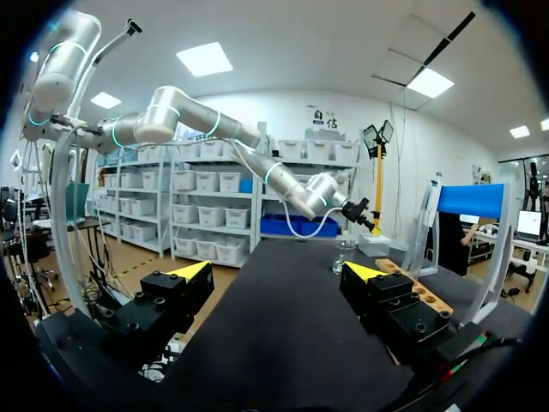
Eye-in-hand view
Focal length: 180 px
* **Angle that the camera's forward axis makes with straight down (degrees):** 86
